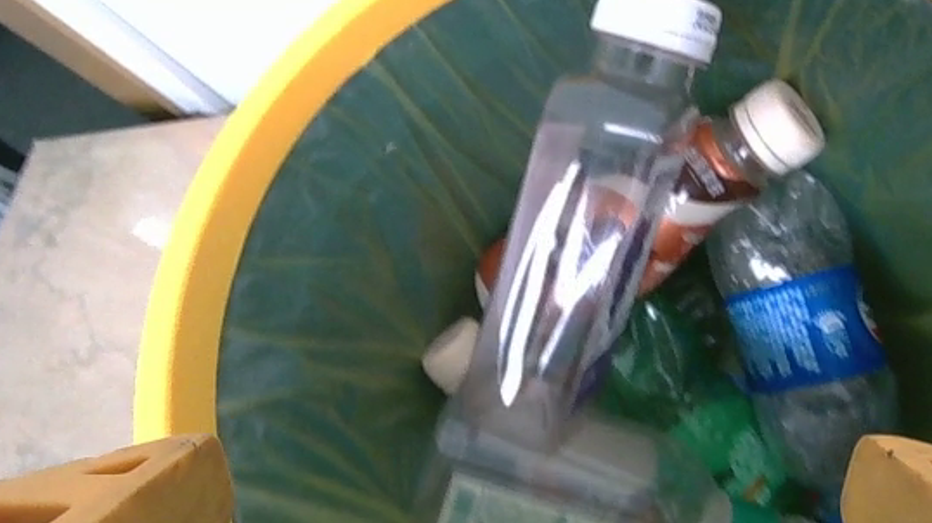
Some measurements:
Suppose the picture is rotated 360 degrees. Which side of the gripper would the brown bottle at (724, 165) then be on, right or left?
Right
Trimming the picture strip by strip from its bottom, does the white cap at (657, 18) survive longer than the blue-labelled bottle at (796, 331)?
Yes
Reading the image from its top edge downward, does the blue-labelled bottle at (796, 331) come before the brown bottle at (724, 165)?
No
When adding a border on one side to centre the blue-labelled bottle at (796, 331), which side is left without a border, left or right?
Left
